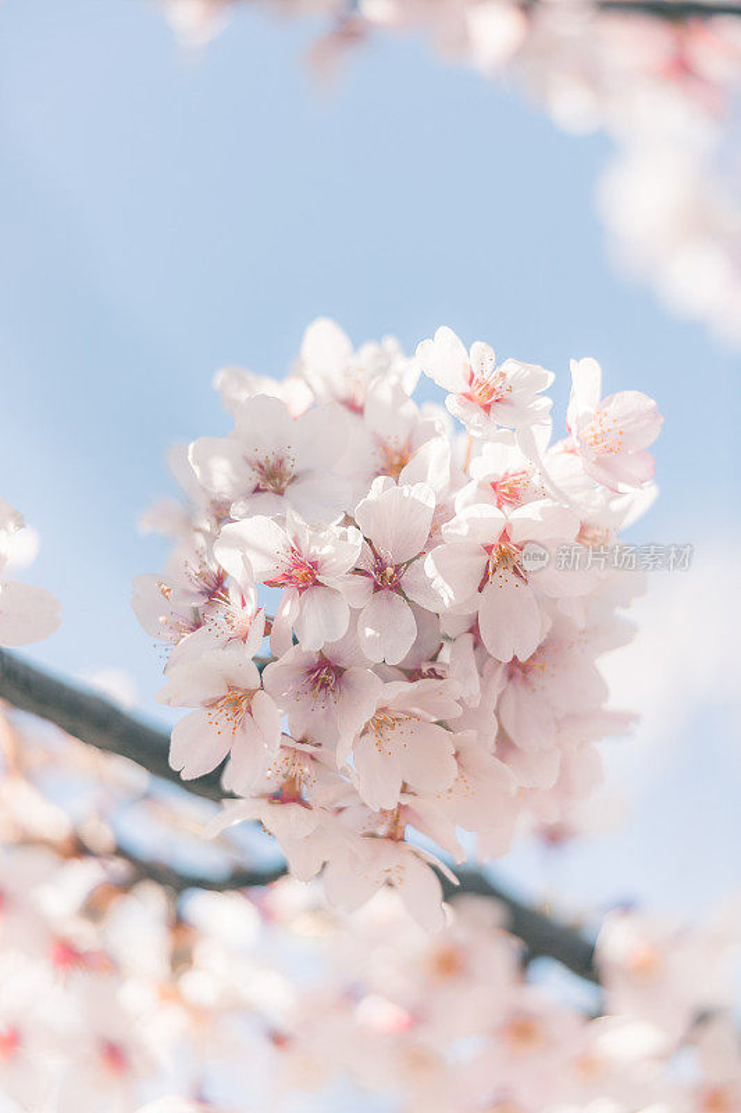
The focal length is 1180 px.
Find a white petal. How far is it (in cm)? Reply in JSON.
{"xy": [509, 618], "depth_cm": 24.0}
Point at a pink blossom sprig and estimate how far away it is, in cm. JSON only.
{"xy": [398, 604], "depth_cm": 23.5}
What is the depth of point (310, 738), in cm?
24.0
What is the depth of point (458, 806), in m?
0.262
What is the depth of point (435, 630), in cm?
24.7
